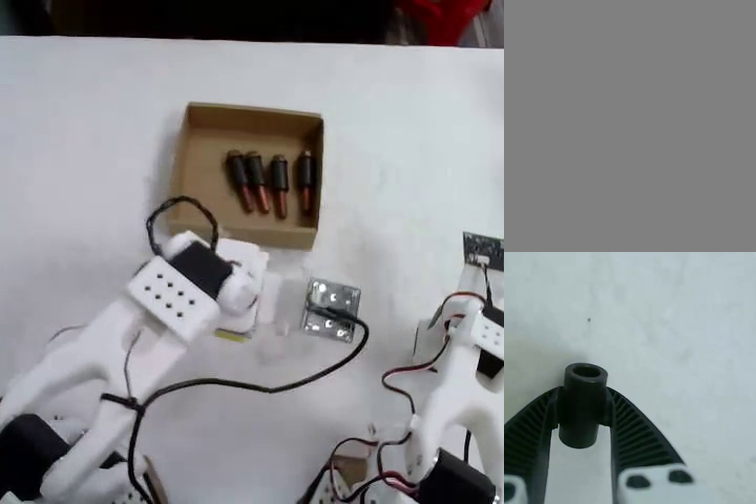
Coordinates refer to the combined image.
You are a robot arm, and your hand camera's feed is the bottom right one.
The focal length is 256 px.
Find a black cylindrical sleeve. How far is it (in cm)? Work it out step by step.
Location: (583, 418)
Edge pixels: (578, 447), (588, 364)
Size in pixels = sqrt((588 - 578)^2 + (447 - 364)^2) = 84 px
True size ≈ 4.0 cm
Distance from the camera = focal length * true size / size in pixels = 256 * 4.0 / 84 = 12.2 cm
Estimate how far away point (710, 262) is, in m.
0.109
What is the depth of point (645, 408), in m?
0.131
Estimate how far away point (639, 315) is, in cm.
11.6
